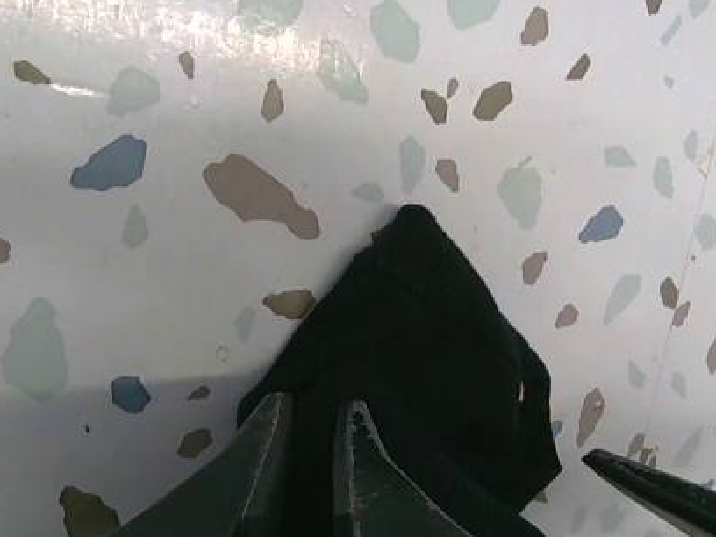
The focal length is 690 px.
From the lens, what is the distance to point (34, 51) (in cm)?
12.5

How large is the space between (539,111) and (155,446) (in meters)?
0.133

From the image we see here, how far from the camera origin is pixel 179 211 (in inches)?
5.72

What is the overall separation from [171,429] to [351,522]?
0.084 m

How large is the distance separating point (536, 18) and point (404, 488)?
13.8 cm

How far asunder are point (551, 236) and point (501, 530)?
0.089 metres

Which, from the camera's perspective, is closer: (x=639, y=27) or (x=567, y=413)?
(x=639, y=27)

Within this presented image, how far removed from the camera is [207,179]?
5.78 inches

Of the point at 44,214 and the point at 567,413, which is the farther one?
the point at 567,413

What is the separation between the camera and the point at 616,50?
7.94 inches

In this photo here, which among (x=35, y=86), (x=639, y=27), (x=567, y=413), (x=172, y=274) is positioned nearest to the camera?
(x=35, y=86)

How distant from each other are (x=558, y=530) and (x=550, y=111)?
0.146m

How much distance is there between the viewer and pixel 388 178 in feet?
0.558

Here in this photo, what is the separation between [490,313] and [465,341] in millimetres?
11

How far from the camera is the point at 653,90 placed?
8.41 inches

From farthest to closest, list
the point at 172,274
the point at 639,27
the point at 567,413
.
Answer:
the point at 567,413
the point at 639,27
the point at 172,274

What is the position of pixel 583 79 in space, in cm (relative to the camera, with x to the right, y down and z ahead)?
(6.4, -5.4, 19.7)

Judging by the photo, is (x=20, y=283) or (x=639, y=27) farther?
(x=639, y=27)

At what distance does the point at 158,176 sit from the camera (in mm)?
141

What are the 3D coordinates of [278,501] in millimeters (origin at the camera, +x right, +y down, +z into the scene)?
(-13, 39, 112)

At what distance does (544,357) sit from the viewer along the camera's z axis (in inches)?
8.45

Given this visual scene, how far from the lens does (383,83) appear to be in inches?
6.45

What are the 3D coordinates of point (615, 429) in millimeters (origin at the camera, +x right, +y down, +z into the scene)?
(92, 58, 243)
